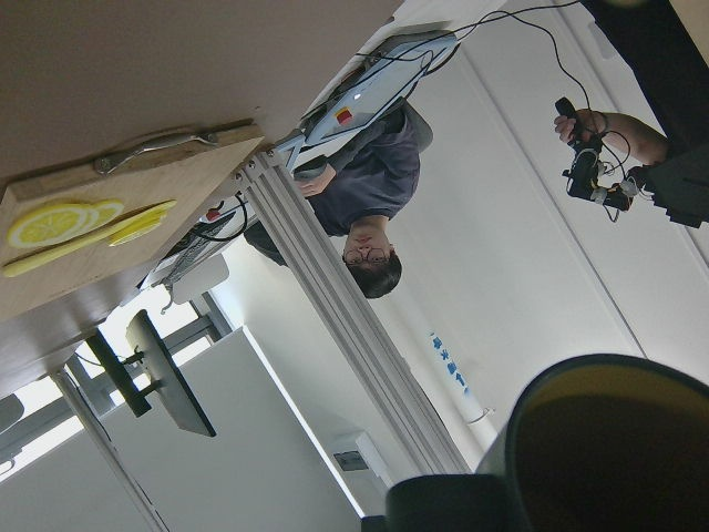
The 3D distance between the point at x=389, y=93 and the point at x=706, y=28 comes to 53.8 cm.
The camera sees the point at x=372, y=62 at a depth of 86.4 cm.
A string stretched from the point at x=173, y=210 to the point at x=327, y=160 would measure 91.0 cm.
